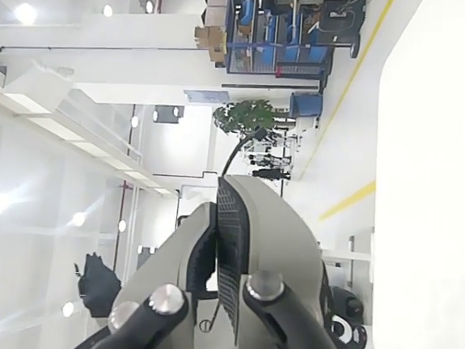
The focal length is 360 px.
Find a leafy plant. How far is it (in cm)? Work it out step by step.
Position in the image: (238, 118)
Edges: (215, 123), (274, 112)
Size in the image = √((274 − 215)² + (123 − 112)²) = 60 px
Real size ≈ 99.7 cm
Depth = focal length × real size ÷ size in the image = 360 × 99.7 ÷ 60 = 598.2 cm
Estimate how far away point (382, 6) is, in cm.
301.4
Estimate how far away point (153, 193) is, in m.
8.721
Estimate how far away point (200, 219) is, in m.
0.121
